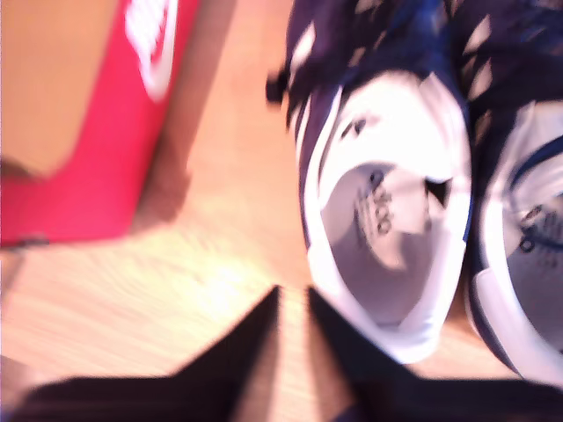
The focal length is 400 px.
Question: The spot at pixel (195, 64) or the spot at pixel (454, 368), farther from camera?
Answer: The spot at pixel (195, 64).

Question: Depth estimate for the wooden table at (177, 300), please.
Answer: 11.3 inches.

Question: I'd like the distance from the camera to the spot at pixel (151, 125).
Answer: 10.6 inches.

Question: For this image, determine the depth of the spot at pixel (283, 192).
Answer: 10.9 inches.

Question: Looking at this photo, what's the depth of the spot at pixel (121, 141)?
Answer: 9.7 inches.

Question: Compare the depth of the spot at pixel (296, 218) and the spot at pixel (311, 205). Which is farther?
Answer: The spot at pixel (296, 218).

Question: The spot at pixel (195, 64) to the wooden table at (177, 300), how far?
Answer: 6.8 inches.

